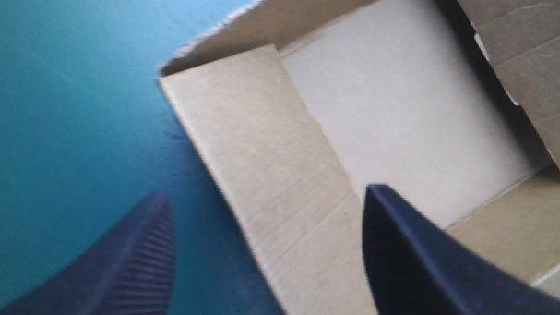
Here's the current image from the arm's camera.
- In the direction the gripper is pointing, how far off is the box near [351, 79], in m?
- Around 0.229 m
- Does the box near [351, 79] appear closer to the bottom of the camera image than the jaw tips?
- No
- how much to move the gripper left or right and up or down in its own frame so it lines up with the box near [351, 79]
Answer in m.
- Right: 0.068 m and down: 0.036 m
